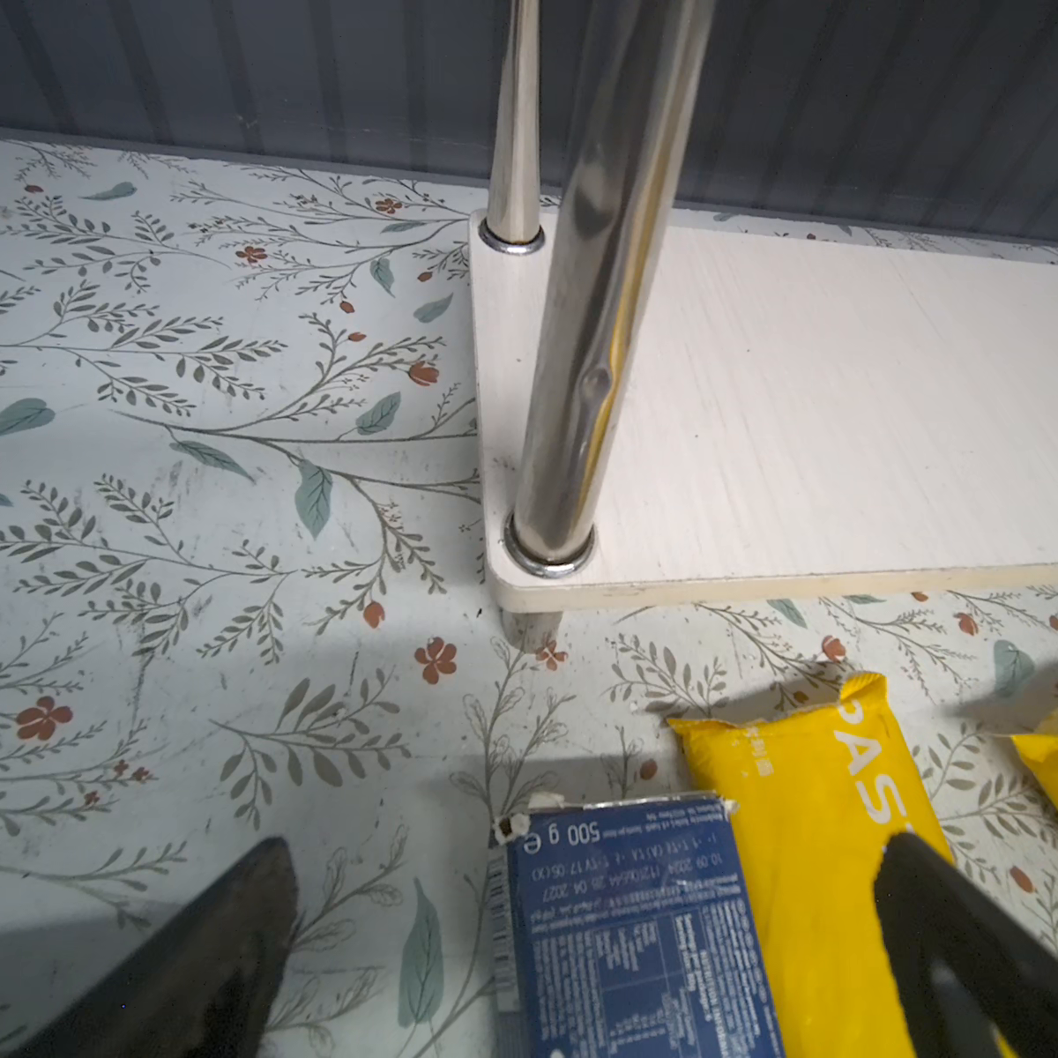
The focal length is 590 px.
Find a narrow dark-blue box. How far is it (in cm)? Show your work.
Location: (637, 926)
Edge pixels: (513, 949), (753, 923)
Size in pixels = √((753 - 513)² + (949 - 923)²) = 241 px
True size ≈ 6.9 cm
Depth = focal length · true size / size in pixels = 590 · 6.9 / 241 = 16.9 cm
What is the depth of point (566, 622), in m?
0.251
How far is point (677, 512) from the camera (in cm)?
21.0
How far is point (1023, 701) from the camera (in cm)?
27.1
